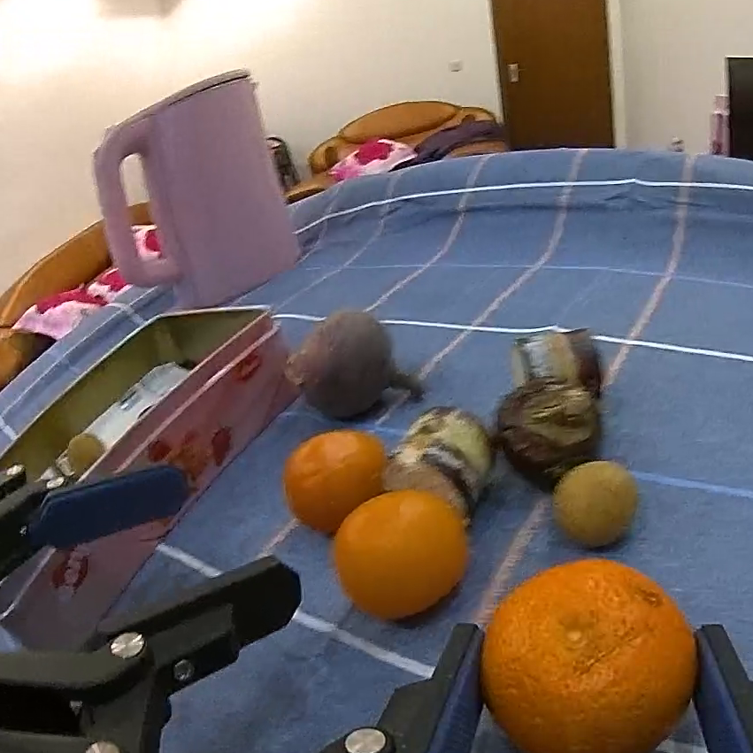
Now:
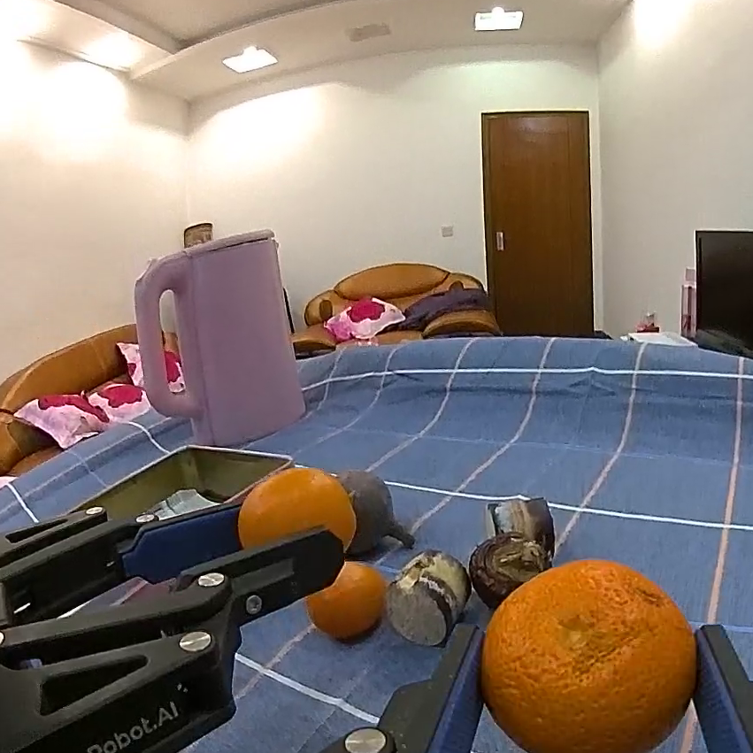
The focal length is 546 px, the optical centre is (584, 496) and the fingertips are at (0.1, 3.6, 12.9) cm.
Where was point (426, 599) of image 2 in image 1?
[437, 477]
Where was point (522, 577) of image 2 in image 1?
[563, 442]
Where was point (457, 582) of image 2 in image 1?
[478, 449]
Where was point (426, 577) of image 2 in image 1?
[436, 446]
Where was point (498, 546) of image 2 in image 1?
[531, 396]
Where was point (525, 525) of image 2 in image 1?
[566, 366]
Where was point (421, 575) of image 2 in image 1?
[429, 444]
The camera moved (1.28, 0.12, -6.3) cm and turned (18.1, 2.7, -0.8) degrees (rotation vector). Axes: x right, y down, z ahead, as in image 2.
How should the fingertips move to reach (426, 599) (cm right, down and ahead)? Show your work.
Match in image 1: (437, 477)
Lens distortion: too large to triangulate
Depth ≈ 21.5 cm
Right of the camera ≈ -6.5 cm
Down from the camera ≈ 4.2 cm
Offset = (right, down, depth) - fingertips = (-6.5, 4.2, 21.5) - (0.1, 3.6, 12.9) = (-6.6, 0.6, 8.6) cm
If I closed now, would that point be between the fingertips? no
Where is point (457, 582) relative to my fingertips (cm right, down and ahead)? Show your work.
Match in image 1: (478, 449)
Lens distortion: too large to triangulate
Depth ≈ 23.2 cm
Right of the camera ≈ -5.6 cm
Down from the camera ≈ 3.8 cm
Offset = (right, down, depth) - fingertips = (-5.6, 3.8, 23.2) - (0.1, 3.6, 12.9) = (-5.7, 0.2, 10.3) cm
If I closed now, would that point be between the fingertips? no
